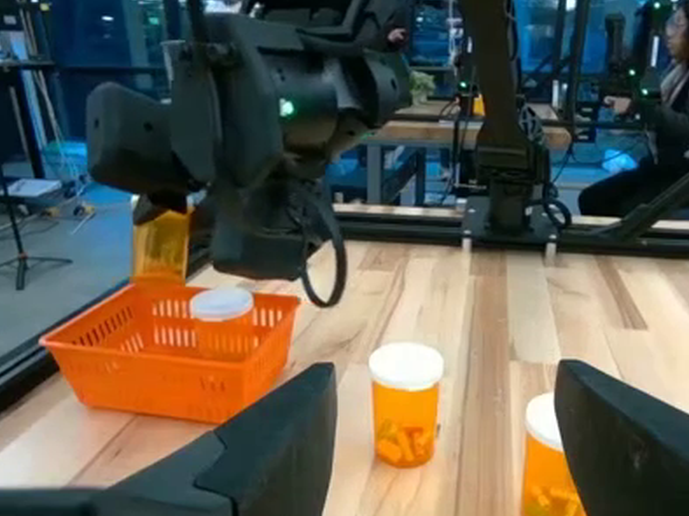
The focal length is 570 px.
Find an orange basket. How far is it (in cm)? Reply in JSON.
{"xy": [137, 369], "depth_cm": 37.0}
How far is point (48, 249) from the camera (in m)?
3.18
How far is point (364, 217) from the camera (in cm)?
80.0
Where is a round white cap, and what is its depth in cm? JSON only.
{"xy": [541, 406], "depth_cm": 29.4}
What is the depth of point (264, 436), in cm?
7.4
